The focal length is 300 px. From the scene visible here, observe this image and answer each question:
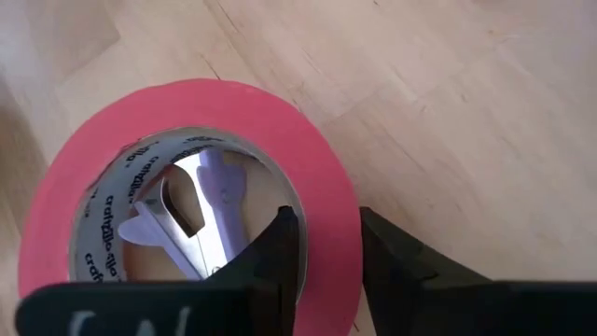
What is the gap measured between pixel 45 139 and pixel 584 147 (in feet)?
0.772

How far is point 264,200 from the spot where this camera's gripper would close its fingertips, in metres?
0.028

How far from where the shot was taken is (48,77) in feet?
0.522

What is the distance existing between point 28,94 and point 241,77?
0.397 feet

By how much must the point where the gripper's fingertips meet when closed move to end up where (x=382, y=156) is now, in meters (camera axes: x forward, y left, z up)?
(0.008, -0.022, 0.025)

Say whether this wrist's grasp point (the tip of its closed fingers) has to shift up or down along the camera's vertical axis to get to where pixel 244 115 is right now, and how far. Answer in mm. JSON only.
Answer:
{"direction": "up", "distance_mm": 37}

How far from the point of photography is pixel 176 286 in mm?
35

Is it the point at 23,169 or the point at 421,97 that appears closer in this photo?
the point at 421,97

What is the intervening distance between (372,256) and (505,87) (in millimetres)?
86

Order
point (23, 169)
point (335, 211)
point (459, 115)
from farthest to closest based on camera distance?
point (23, 169) → point (459, 115) → point (335, 211)

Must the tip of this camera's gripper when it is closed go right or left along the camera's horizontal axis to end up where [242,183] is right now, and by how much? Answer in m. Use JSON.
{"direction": "left", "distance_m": 0.034}

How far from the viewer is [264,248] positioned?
0.237 ft

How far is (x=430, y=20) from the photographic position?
12.4cm

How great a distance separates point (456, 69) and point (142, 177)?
13.2 centimetres

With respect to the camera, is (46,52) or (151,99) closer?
(151,99)

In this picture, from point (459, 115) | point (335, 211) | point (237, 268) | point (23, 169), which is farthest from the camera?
point (23, 169)

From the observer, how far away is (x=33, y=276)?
0.331 feet

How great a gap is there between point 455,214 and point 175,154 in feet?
0.357

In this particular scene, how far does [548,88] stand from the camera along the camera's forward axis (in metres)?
0.111

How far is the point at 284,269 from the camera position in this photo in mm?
66

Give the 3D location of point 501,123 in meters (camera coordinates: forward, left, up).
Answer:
(0.112, -0.075, 0.018)

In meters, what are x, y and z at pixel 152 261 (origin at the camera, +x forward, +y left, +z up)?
(0.126, 0.063, -0.038)

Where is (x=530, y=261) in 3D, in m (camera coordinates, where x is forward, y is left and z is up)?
(0.102, -0.079, -0.031)

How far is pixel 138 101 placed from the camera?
10.4 centimetres

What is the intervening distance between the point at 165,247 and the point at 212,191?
27 millimetres

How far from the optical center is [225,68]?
0.139 meters

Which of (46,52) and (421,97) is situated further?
(46,52)
